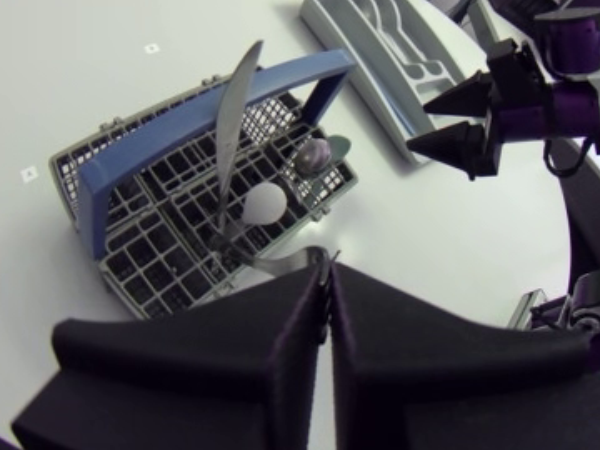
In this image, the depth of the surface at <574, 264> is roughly 1.905 metres.
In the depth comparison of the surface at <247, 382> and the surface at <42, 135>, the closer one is the surface at <247, 382>.
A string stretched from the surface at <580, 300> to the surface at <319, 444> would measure 0.381 metres.
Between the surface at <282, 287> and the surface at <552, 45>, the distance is 0.321 metres.
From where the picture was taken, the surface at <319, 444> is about 0.344 metres away.
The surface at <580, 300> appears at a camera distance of 0.404 metres.
